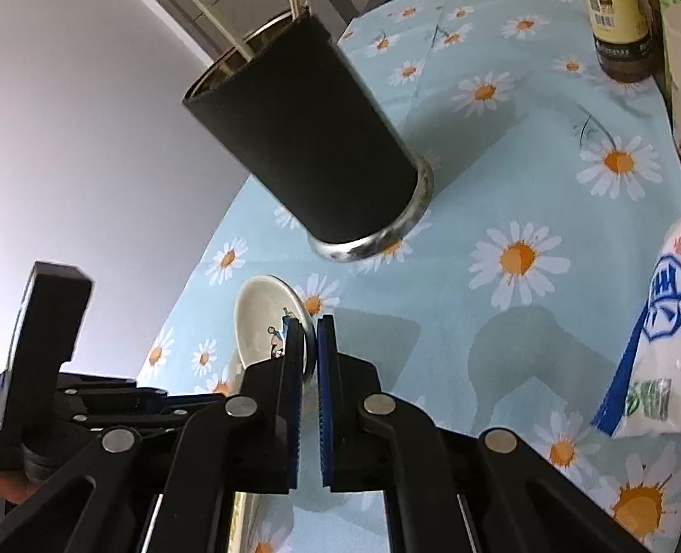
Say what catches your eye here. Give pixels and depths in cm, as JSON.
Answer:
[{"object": "white cartoon-print spoon", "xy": [263, 326], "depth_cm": 14.1}, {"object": "cup", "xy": [311, 129], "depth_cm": 21.9}]

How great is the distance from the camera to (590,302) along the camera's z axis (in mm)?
177

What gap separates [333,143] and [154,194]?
55.45 inches

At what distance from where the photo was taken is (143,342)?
1.423 meters

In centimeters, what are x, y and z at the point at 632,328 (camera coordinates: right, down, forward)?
(14.6, 3.1, 15.5)

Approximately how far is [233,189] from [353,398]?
173.0 centimetres

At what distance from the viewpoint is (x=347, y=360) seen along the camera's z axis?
0.104m

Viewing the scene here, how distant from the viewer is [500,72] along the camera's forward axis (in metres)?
0.315

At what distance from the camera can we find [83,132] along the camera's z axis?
1146mm

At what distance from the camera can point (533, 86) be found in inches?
11.07

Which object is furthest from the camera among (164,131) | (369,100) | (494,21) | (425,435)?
(164,131)

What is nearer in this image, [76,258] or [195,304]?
[195,304]

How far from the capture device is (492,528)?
0.189 feet

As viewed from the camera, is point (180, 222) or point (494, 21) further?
point (180, 222)

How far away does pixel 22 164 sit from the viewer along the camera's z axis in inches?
38.46

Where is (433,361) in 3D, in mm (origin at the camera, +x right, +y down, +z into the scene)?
(53, 49, 216)

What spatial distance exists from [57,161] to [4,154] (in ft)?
0.702

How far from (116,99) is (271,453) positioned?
159.1cm
